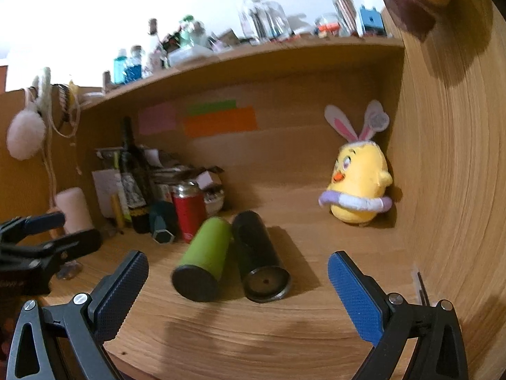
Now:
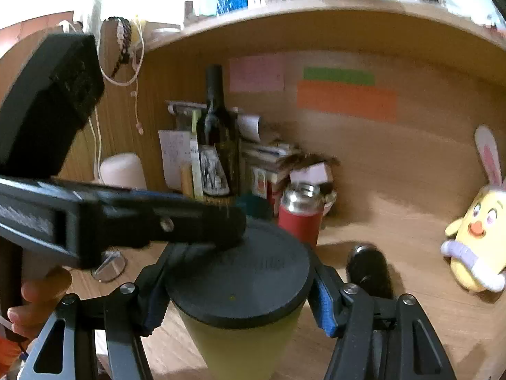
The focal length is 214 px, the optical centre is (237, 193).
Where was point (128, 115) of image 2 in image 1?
[70, 160]
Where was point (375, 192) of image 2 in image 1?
[256, 183]
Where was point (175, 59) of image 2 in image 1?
[99, 115]
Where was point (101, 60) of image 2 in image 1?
[50, 119]
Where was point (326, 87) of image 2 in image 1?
[203, 118]
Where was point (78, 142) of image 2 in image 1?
[38, 181]
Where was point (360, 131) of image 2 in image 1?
[233, 142]
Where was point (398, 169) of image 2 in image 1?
[267, 161]
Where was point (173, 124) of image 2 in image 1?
[101, 166]
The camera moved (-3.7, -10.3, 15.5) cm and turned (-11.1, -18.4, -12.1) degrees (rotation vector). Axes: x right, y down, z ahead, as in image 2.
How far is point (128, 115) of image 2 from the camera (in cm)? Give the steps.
Match in image 1: (70, 160)
Lens distortion: too large to triangulate
Depth ≈ 38.0 cm
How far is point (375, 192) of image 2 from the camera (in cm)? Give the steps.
Match in image 1: (256, 183)
Lens distortion: too large to triangulate
Depth ≈ 37.5 cm
